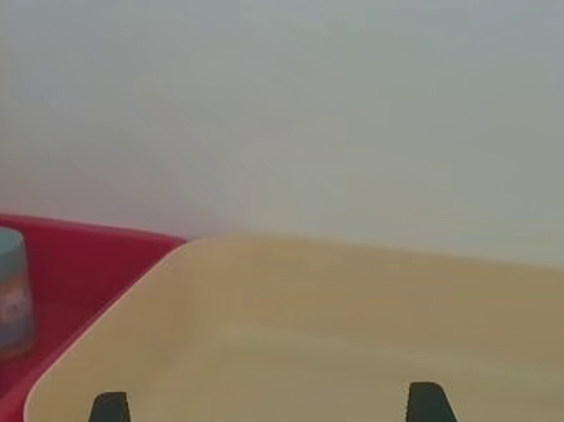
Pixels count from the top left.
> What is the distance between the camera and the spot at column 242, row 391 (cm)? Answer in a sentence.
It's 39.9 cm away.
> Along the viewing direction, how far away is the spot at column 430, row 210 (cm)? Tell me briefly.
Roughly 42.2 cm from the viewpoint.
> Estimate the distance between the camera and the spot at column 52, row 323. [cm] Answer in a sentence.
That's 46.2 cm.
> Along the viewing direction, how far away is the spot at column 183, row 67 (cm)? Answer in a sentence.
I'd say 43.0 cm.
